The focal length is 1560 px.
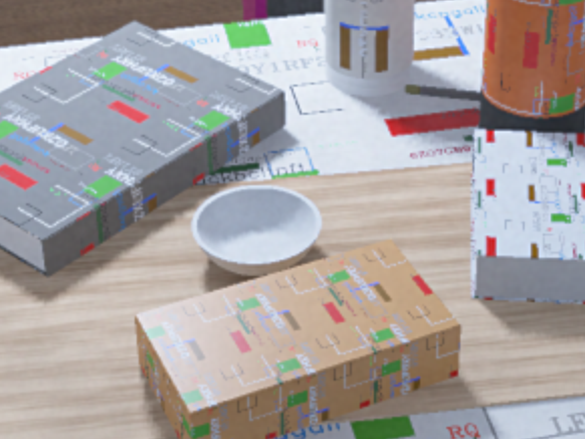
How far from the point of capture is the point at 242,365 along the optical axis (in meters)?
0.85

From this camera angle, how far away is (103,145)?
1.04 meters

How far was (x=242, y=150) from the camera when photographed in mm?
1082

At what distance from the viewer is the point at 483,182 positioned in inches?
39.06

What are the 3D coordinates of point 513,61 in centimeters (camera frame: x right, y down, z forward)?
(14.6, -10.4, 102.2)

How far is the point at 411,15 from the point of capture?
1.12 meters

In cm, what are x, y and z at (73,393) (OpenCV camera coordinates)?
(-12.4, 9.8, 89.6)

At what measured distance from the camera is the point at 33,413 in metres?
0.88

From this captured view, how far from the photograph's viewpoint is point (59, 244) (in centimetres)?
97.5

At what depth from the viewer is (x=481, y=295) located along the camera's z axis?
95.3 centimetres

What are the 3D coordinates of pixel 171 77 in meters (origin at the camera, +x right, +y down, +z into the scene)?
(-0.086, -0.101, 1.110)

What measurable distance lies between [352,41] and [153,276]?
0.826ft

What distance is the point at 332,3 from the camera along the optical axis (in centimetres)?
111.3
